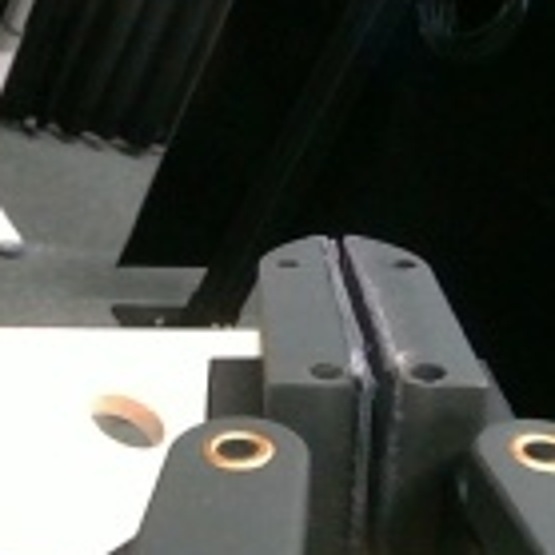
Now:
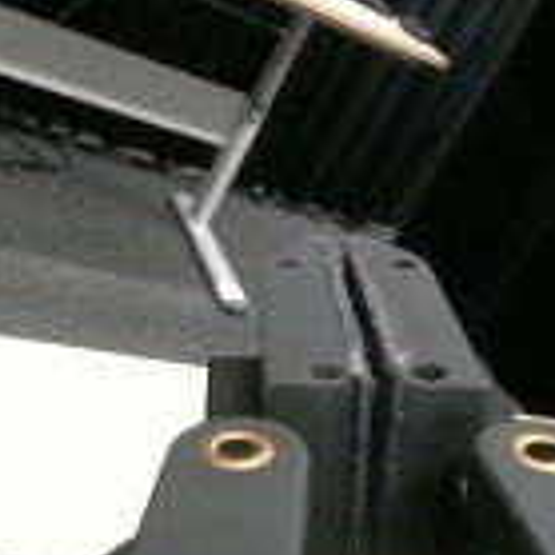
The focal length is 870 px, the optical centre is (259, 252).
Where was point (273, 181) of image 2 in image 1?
[46, 112]
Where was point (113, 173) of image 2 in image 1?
out of view
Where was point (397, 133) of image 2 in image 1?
[170, 51]
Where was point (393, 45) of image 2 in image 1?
out of view
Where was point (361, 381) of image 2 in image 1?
on the gripper
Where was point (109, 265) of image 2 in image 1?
out of view
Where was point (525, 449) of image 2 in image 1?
on the gripper
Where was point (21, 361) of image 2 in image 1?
out of view
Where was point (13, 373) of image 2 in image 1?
out of view
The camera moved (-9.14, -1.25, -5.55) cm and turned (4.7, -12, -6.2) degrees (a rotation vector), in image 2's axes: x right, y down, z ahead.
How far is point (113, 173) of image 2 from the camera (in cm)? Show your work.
Match in image 1: out of view, so can't triangulate
Depth ≈ 243.6 cm
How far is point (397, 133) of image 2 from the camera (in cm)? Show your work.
Match in image 1: (170, 51)
Lens distortion: small
With the camera's turn undone = (170, 51) rotated by (-4.7, 12, 6.2) degrees = (371, 126)
Shift in x = 371 − 397 = -26 px
Pixels from centre = 371 − 259 = 112 px
Depth = (focal length × move right − pixels from centre × move ahead) ÷ shift = (870 × (-9.14) − 112 × (-5.55)) ÷ (-26) = (-7951.8 − (-621.6)) ÷ (-26) = -7330.2 ÷ (-26) = 281.9 cm
